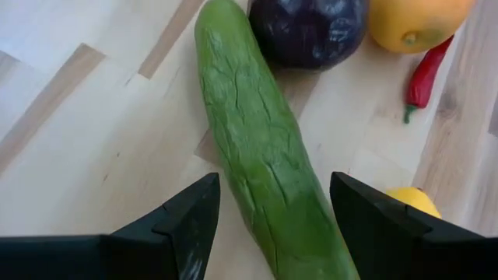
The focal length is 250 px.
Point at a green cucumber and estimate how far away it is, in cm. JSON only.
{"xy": [261, 155], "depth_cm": 11.5}
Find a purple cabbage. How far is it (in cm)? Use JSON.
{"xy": [309, 29], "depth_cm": 12.5}
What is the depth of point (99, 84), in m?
0.141
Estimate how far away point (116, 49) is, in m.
0.147
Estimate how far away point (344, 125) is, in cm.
16.3
